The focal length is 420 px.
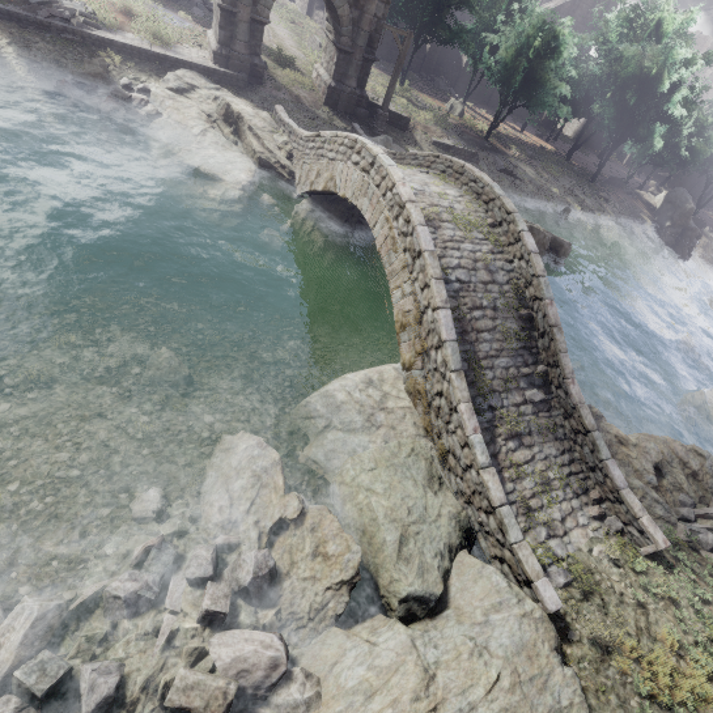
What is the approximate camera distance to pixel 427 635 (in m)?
6.63

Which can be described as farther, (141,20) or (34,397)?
(141,20)

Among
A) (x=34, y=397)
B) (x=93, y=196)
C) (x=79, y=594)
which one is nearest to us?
(x=79, y=594)

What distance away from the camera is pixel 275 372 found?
37.2ft

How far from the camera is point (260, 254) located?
593 inches

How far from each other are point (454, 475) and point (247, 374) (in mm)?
5737

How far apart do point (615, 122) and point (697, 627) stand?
3932 centimetres

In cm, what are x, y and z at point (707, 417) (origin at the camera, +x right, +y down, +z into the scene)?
(1527, 268, 1764)

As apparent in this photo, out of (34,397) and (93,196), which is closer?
(34,397)

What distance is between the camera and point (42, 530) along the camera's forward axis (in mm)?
6929

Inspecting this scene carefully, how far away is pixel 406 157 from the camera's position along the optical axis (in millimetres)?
16450

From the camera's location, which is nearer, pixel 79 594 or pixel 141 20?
pixel 79 594

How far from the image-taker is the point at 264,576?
675cm

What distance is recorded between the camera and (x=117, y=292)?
38.5 feet

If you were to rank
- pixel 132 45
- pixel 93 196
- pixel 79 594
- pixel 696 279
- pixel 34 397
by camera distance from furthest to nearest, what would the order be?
pixel 696 279
pixel 132 45
pixel 93 196
pixel 34 397
pixel 79 594

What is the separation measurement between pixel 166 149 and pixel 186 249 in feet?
17.1

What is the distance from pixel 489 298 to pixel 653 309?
75.2ft

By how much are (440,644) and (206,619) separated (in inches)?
142

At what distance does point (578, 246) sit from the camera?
1123 inches

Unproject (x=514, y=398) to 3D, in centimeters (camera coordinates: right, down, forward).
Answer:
(405, 107, 1052)

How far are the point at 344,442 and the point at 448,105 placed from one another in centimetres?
3257

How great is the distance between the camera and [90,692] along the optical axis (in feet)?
17.3

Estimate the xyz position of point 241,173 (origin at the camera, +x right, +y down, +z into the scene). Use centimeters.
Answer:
(-427, -684, 1583)
